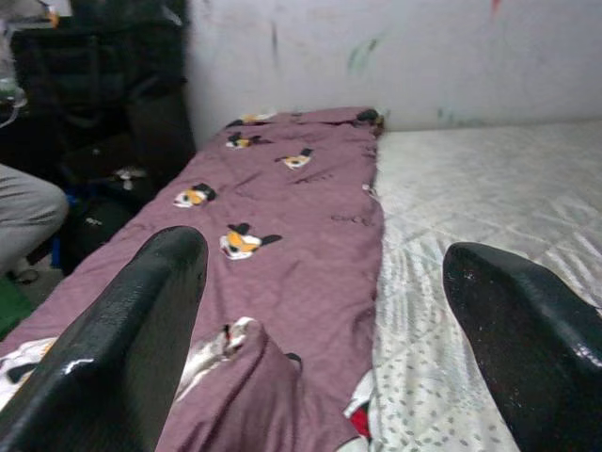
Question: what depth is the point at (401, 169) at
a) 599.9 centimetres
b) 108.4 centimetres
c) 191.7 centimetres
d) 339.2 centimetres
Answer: b

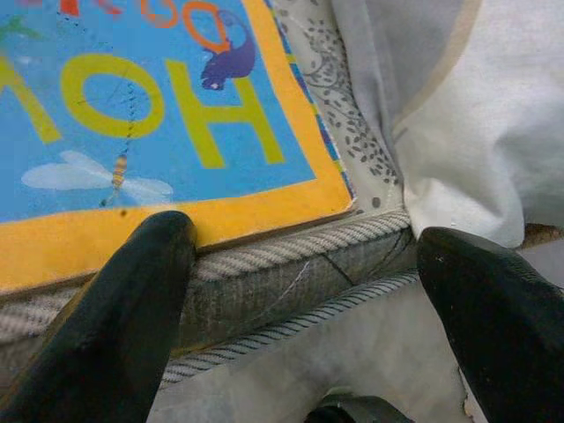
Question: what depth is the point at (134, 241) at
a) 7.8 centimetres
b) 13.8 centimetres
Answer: a

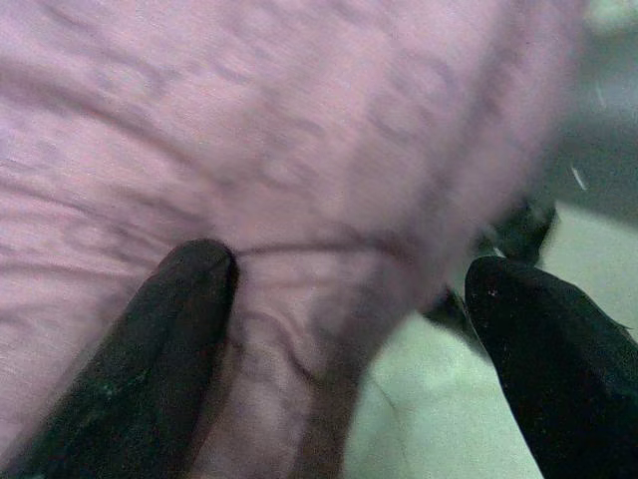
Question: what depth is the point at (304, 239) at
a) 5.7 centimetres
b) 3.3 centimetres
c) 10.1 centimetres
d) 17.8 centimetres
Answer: c

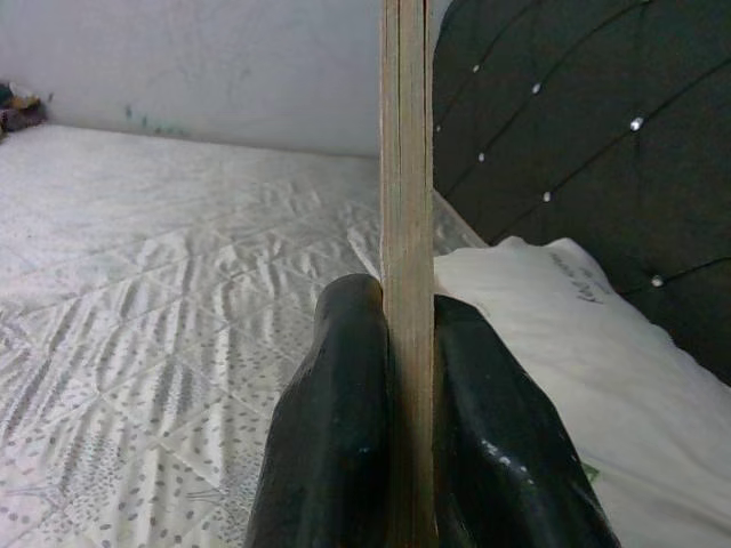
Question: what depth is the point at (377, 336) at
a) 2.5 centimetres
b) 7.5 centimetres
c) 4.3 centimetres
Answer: b

